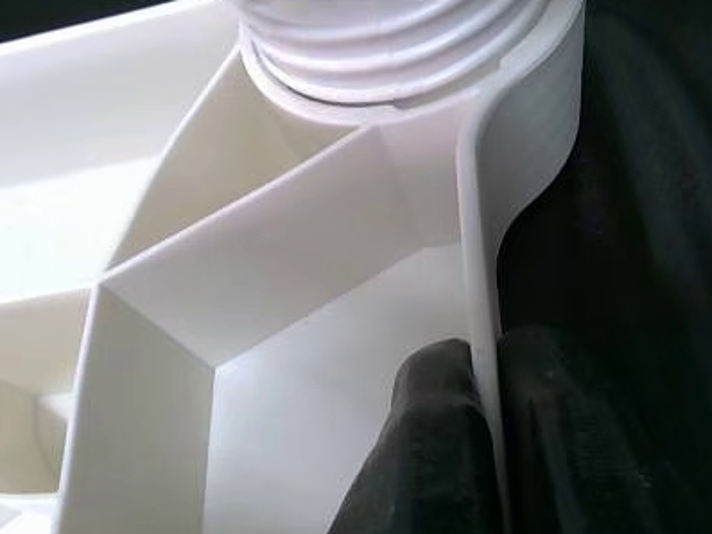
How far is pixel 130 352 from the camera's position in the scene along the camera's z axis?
125 millimetres

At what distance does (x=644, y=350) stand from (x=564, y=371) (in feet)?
0.143

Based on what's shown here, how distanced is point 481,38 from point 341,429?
2.63 inches

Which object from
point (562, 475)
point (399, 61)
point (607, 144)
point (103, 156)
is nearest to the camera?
point (562, 475)

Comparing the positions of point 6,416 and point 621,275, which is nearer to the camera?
point 621,275

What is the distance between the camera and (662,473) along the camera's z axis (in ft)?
0.205

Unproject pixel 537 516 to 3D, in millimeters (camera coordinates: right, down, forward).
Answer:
(16, 22, 62)

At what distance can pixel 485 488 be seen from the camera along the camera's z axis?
0.062 meters

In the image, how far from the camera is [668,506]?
0.059 m

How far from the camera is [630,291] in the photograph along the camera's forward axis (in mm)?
115

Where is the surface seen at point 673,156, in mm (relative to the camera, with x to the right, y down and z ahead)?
(54, -19, 122)

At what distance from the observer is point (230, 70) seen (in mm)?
139

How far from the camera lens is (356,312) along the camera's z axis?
5.32 inches

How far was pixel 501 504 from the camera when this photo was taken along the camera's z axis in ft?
0.212

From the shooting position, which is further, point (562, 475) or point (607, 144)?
point (607, 144)

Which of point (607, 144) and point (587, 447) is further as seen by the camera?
point (607, 144)

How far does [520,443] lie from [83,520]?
0.218 ft

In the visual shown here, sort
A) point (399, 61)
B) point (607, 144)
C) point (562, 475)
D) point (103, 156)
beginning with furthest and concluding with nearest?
point (103, 156) → point (607, 144) → point (399, 61) → point (562, 475)

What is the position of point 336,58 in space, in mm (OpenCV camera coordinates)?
(-2, -27, 99)

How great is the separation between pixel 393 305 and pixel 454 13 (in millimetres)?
56

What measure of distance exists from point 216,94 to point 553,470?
0.338ft

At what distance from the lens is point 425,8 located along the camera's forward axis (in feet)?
0.295
